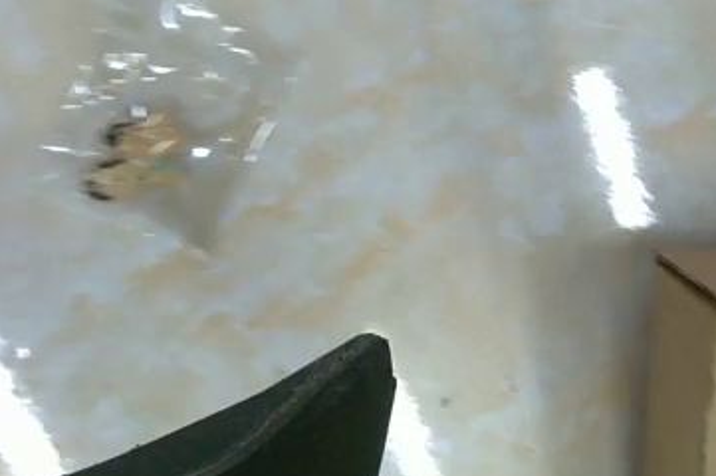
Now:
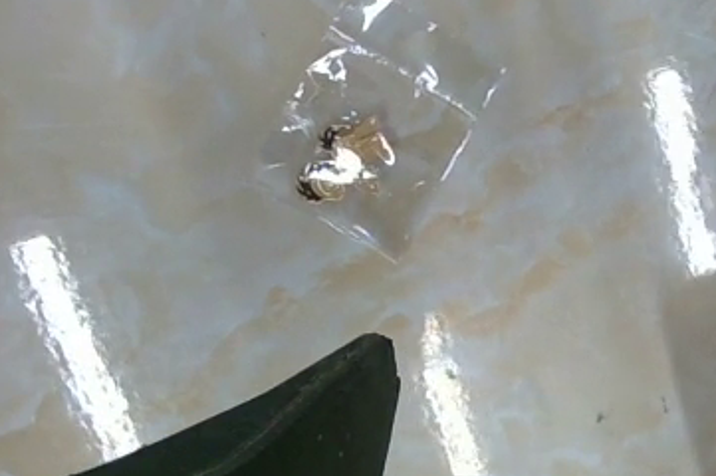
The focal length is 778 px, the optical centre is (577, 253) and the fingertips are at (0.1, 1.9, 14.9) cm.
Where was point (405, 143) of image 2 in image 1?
[203, 136]
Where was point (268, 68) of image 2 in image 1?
[45, 67]
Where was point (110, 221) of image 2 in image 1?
out of view
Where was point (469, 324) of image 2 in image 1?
[293, 316]
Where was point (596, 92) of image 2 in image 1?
[403, 70]
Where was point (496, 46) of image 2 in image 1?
[292, 30]
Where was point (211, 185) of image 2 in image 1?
out of view
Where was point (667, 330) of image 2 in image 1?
[506, 307]
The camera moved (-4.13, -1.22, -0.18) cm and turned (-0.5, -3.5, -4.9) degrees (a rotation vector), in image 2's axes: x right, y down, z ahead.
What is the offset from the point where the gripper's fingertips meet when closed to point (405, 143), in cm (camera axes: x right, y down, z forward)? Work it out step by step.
Same point in image 1: (203, 136)
Lens distortion: small
With the camera's turn undone = (203, 136) rotated by (0.5, 3.5, 4.9) degrees = (271, 103)
Disparity in x = 271 − 405 = -134 px
Pixels from centre = 271 − 577 = -306 px
Depth = (focal length × move right − pixels from centre × move ahead) ÷ disparity = (778 × (-4.13) − (-306) × (-0.18)) ÷ (-134) = (-3213.14 − 55.08) ÷ (-134) = -3268.22 ÷ (-134) = 24.4 cm
Right of the camera = (x − centre x) × depth ÷ focal length = (405 − 577) × 24.4 ÷ 778 = -5.4 cm
Down from the camera = (y − centre y) × depth ÷ focal length = (143 − 253) × 24.4 ÷ 778 = -3.4 cm
Offset = (right, down, depth) − fingertips = (-5.4, -3.4, 24.4) − (0.1, 1.9, 14.9) = (-5.5, -5.3, 9.5) cm
Is that point where the fingertips would close? no
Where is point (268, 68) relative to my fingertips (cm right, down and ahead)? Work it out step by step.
Same point in image 1: (45, 67)
Lens distortion: small
With the camera's turn undone = (45, 67) rotated by (0.5, 3.5, 4.9) degrees = (128, 26)
Disparity in x = 128 − 268 = -140 px
Pixels from centre = 128 − 577 = -449 px
Depth = (focal length × move right − pixels from centre × move ahead) ÷ disparity = (778 × (-4.13) − (-449) × (-0.18)) ÷ (-140) = (-3213.14 − 80.82) ÷ (-140) = -3293.96 ÷ (-140) = 23.5 cm
Right of the camera = (x − centre x) × depth ÷ focal length = (268 − 577) × 23.5 ÷ 778 = -9.3 cm
Down from the camera = (y − centre y) × depth ÷ focal length = (68 − 253) × 23.5 ÷ 778 = -5.6 cm
Offset = (right, down, depth) − fingertips = (-9.3, -5.6, 23.5) − (0.1, 1.9, 14.9) = (-9.4, -7.5, 8.6) cm
Is that point where the fingertips would close? no
